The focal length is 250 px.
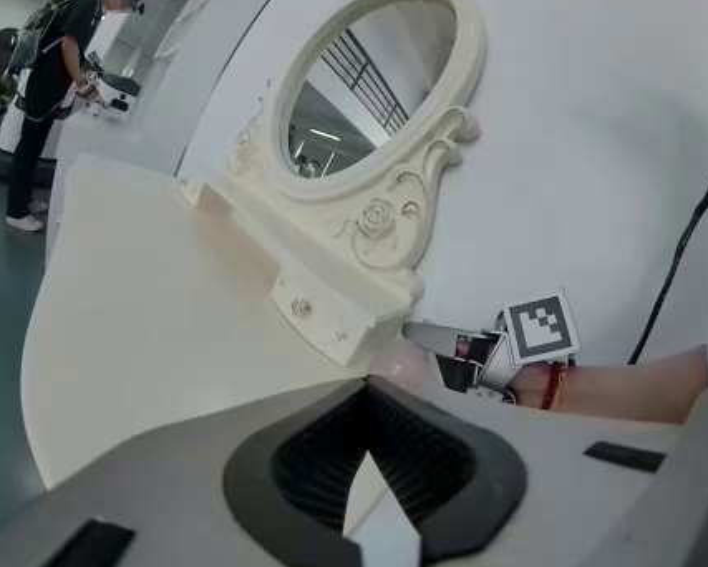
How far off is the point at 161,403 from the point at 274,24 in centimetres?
137.1

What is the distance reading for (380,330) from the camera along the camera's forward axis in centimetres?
33.0

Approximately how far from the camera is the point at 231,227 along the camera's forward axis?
1.684 ft

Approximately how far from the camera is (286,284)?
0.37 metres

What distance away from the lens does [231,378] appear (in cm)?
25.4

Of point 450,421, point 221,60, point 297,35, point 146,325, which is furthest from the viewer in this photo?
point 221,60

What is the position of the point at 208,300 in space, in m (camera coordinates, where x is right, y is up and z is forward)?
(-0.212, -0.029, 0.342)

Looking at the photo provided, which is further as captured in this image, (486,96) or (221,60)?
(221,60)

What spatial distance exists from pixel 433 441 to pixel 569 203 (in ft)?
1.38

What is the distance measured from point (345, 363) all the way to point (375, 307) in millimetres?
86

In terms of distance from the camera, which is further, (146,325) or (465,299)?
(465,299)

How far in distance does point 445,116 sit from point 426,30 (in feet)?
1.00

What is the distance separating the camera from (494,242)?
1.199ft

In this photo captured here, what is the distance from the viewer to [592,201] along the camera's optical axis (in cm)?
27.7

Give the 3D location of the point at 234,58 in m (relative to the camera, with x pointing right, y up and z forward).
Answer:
(-0.622, 1.090, 0.888)

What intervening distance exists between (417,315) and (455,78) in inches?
16.79

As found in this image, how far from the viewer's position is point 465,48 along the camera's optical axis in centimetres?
30.4

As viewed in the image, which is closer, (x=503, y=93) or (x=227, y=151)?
(x=503, y=93)

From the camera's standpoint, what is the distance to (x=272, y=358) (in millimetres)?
311

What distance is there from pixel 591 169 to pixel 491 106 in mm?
208

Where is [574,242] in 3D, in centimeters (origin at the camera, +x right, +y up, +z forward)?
(33.5, 5.2, 29.8)

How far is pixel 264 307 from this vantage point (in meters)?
0.39

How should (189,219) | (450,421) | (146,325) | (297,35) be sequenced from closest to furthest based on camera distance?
(450,421) → (146,325) → (189,219) → (297,35)
